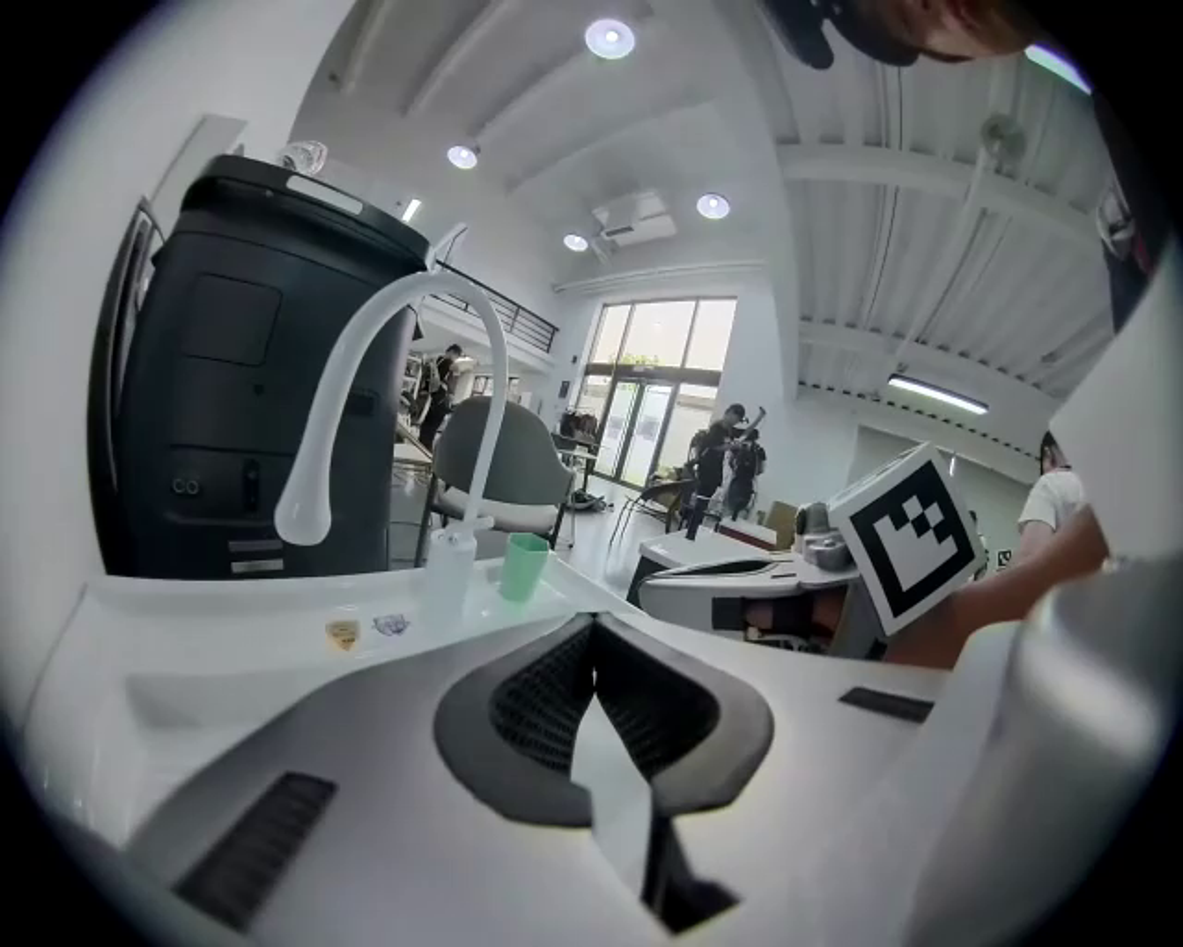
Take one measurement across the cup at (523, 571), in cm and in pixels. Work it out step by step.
True span ≈ 10.3 cm
Edge pixels: (517, 601), (531, 534)
Span in the image = √((531 - 517)² + (601 - 534)²) = 68 px
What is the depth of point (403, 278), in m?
0.12
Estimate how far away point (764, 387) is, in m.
3.87
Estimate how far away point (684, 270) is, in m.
4.30
